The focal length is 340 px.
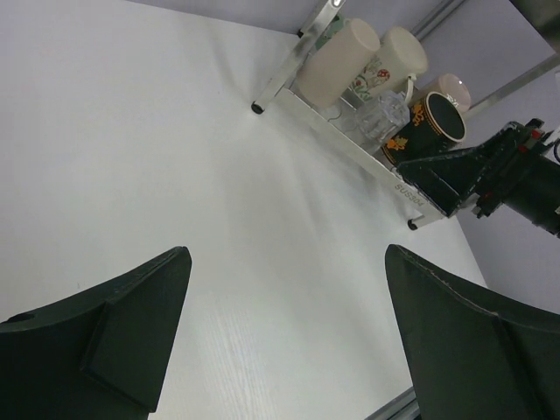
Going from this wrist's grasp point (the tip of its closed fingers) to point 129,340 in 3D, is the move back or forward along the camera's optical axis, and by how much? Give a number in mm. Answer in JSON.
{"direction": "back", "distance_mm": 54}

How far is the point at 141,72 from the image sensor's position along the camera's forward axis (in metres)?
0.499

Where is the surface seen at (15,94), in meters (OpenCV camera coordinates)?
(-0.320, -0.138, 0.401)

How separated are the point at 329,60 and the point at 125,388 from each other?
0.532 meters

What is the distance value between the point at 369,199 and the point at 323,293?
221mm

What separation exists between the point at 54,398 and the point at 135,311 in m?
0.032

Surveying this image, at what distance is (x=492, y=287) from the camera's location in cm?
77.6

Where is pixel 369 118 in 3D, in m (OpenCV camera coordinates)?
(0.142, -0.153, 0.569)

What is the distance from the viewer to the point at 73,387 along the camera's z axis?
72mm

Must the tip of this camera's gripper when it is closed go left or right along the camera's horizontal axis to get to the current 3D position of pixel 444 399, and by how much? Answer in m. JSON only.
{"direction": "right", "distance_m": 0.043}

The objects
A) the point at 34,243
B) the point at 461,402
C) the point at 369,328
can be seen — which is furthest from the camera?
the point at 369,328

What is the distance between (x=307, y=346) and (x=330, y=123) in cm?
34.9

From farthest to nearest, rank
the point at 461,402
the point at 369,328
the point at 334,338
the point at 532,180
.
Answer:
the point at 369,328 > the point at 334,338 > the point at 532,180 > the point at 461,402

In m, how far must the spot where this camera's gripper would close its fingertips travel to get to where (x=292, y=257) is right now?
0.370

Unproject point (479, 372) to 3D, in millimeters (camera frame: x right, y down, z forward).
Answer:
(43, 36, 75)

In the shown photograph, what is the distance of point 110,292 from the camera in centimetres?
9.3

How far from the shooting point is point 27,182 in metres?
0.375

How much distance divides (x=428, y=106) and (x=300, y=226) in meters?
0.291

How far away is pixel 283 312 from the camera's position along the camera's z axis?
0.475 metres

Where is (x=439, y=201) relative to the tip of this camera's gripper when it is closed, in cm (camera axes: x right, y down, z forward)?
(15.6, -2.8, 19.5)

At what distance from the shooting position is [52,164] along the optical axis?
1.295 ft

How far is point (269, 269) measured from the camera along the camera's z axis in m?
0.489

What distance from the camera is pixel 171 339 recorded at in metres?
0.127

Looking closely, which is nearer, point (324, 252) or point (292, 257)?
point (292, 257)

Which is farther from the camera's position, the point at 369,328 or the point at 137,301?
the point at 369,328

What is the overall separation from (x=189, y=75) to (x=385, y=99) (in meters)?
0.317

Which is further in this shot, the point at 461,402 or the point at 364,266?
the point at 364,266
